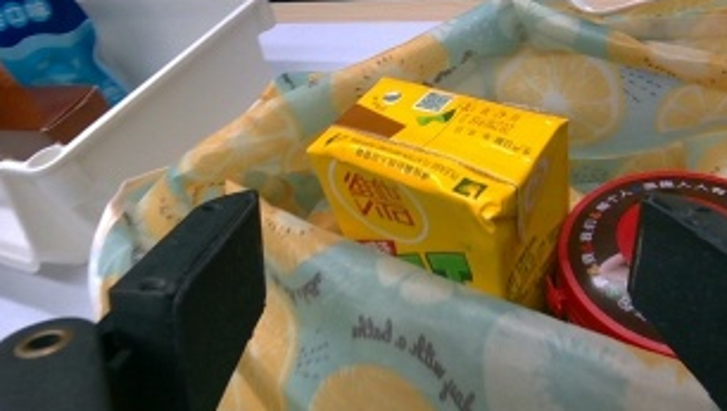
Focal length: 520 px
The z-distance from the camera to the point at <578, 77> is 19.1 cm.
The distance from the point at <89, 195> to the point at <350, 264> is 17.4 cm.
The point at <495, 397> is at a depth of 11.9 cm.
